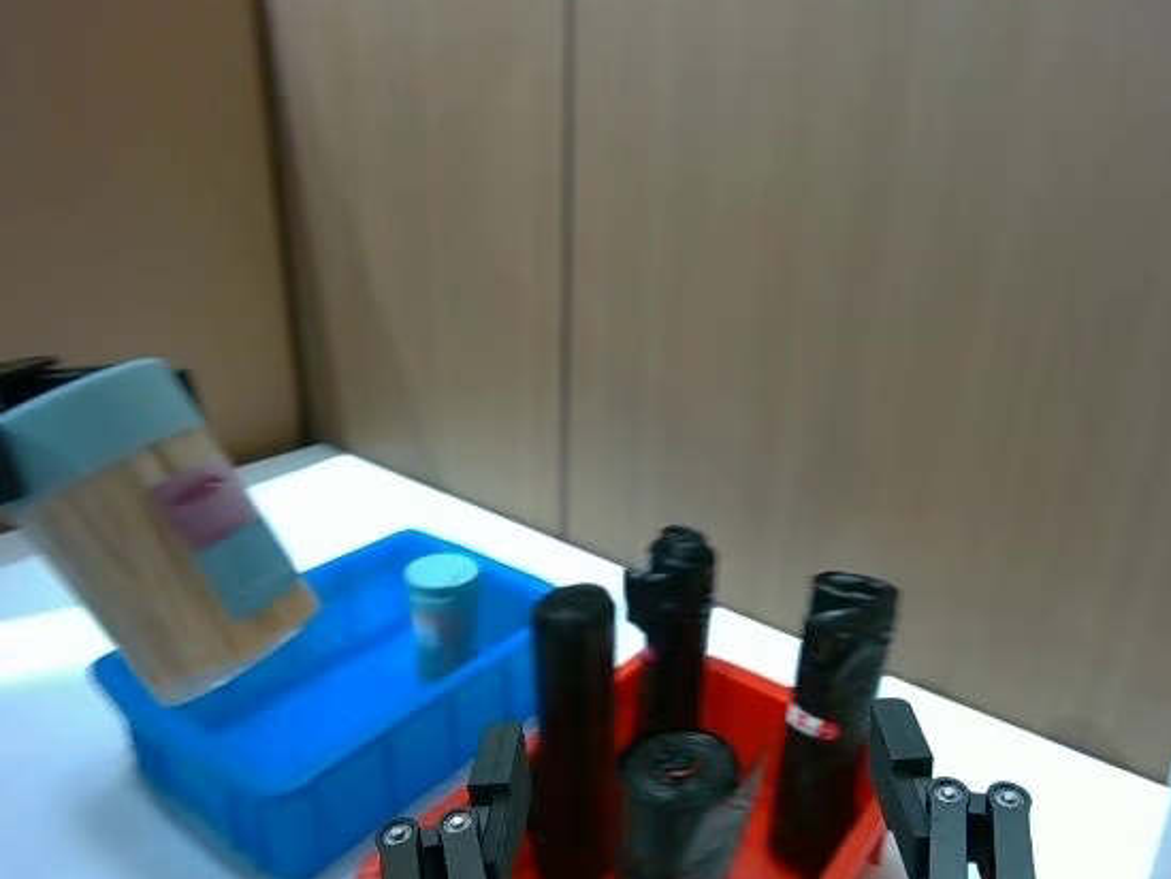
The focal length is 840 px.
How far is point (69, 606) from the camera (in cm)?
64.7
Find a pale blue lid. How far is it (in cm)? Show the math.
Location: (438, 577)
Opposite edges: (406, 576), (476, 576)
Apparent size = 476 − 406 = 70 px
Real size ≈ 4.6 cm
Distance from the camera = focal length × real size / apparent size = 840 × 4.6 / 70 = 55.2 cm
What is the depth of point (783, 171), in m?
0.574
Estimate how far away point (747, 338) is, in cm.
62.8
